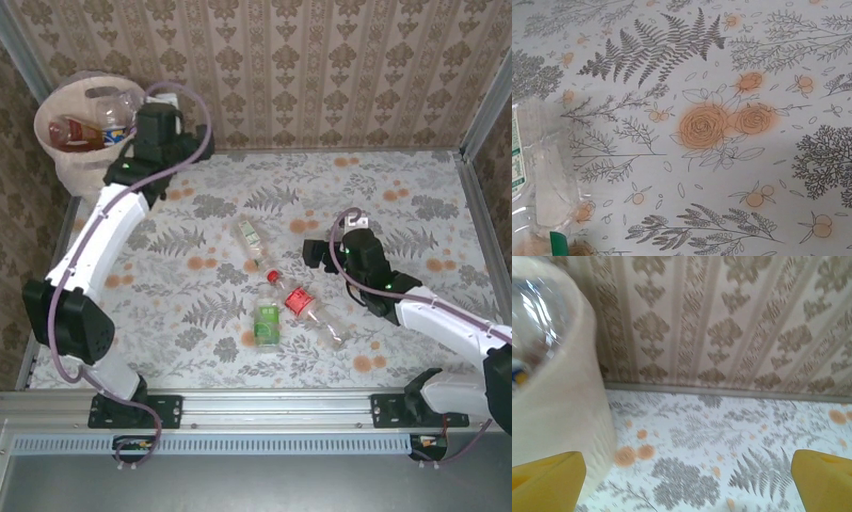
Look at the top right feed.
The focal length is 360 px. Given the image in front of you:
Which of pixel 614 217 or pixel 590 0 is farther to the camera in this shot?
pixel 590 0

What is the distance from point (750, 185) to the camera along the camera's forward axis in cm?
25.5

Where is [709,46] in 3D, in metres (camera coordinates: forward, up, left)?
(0.344, 0.077, -0.026)

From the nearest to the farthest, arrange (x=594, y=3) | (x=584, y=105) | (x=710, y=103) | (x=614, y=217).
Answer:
(x=614, y=217) → (x=710, y=103) → (x=584, y=105) → (x=594, y=3)

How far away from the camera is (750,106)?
11.47 inches

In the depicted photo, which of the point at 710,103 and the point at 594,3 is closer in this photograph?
the point at 710,103

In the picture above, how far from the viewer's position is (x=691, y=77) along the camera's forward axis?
0.33m

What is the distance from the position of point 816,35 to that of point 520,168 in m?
0.26

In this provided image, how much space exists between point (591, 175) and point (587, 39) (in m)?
0.18

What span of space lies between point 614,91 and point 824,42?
0.20 m

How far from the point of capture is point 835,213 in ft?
0.74

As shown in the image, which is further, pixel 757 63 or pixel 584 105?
pixel 584 105

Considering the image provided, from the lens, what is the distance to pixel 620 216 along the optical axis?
0.897ft

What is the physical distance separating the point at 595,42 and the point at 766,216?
27.3 centimetres

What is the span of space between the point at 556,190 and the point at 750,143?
14.5cm

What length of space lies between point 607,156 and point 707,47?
0.14 m

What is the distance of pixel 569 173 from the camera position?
28.3 cm

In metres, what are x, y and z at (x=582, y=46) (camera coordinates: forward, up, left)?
(0.406, 0.090, 0.111)

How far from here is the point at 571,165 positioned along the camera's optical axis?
292mm

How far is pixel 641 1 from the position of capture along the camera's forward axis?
1.376 ft

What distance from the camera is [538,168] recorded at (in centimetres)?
24.9

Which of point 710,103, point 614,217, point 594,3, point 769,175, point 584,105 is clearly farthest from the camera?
point 594,3

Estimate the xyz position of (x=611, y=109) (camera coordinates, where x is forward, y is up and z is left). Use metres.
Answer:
(0.339, 0.017, 0.066)
